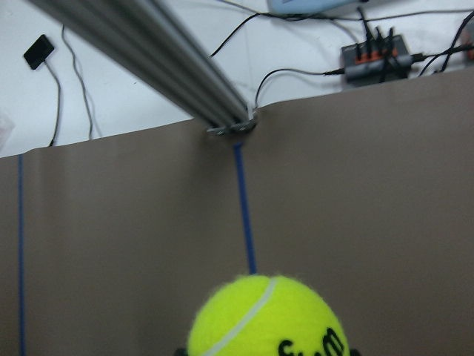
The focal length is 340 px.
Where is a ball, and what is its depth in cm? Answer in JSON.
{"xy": [261, 315], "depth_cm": 13.0}
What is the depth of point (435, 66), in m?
0.503
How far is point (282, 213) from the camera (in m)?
0.445
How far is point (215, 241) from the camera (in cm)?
46.7
